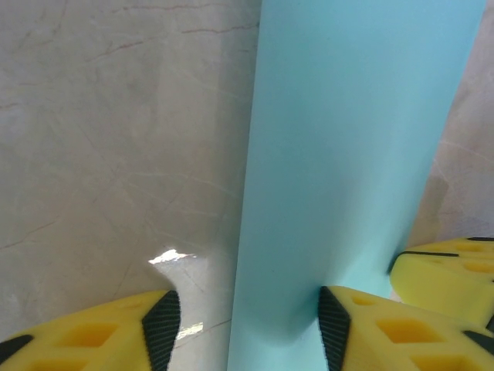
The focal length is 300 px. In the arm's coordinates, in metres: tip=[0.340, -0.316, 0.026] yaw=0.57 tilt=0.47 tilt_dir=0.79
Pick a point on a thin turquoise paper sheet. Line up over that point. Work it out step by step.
Thin turquoise paper sheet: pixel (347, 154)
Going straight down, the gripper lands at: (237, 290)
Gap right in the picture ≈ 0.036 m
Gap up in the picture ≈ 0.041 m
Picture right, in the arm's axes = (cos(yaw), sin(yaw)) = (cos(0.57), sin(0.57)) = (0.842, 0.540)
Picture up, in the arm's axes = (-sin(yaw), cos(yaw)) = (-0.540, 0.842)
Move = gap right · picture right + gap up · picture up = 0.036 · (0.842, 0.540) + 0.041 · (-0.540, 0.842) = (0.008, 0.054) m
New position = tip + move = (0.340, -0.316) + (0.008, 0.054) = (0.348, -0.262) m
Distance to move = √(0.008² + 0.054²) = 0.055 m
Already lined up (within 0.02 m)? 0.055 ≥ 0.02, so no
